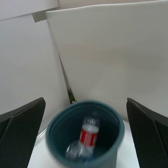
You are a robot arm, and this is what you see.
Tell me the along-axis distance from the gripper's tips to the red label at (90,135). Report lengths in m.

0.081 metres from the fingertips.

